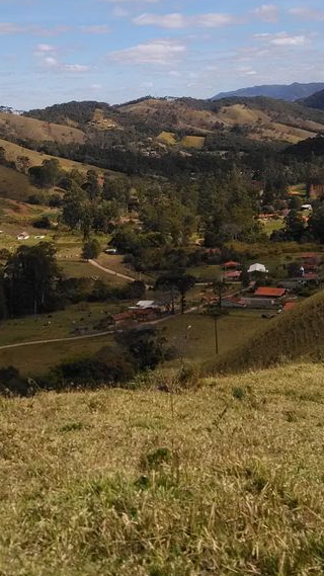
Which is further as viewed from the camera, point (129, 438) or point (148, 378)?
point (148, 378)

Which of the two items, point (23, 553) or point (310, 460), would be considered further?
point (310, 460)

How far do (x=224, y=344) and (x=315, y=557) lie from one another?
5193 cm

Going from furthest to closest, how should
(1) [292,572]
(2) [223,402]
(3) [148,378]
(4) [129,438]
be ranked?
(3) [148,378]
(2) [223,402]
(4) [129,438]
(1) [292,572]

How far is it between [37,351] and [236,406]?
49.6 metres

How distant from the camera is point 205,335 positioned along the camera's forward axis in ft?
197

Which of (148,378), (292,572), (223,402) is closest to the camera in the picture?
(292,572)

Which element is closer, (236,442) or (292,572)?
(292,572)

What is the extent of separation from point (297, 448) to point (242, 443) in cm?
67

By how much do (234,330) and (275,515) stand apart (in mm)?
57000

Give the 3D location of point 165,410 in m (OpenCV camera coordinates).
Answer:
(0.08, 2.15, 10.98)

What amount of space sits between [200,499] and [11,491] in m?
1.84

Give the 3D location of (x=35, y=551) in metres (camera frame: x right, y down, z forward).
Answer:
(-0.87, 1.81, 4.47)

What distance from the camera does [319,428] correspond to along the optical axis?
970 centimetres

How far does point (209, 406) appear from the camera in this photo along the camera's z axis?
1184 cm

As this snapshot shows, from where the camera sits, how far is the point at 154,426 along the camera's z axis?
9.32m

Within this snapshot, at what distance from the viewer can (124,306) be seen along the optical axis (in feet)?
261

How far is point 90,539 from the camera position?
4.67m

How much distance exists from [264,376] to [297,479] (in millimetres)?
11790

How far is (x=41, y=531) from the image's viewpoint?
4.82 meters

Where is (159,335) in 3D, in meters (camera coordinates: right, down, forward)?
(-0.19, 4.53, 59.21)

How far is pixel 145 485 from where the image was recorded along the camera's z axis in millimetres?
5726

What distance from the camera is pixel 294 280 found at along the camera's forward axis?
7866 cm
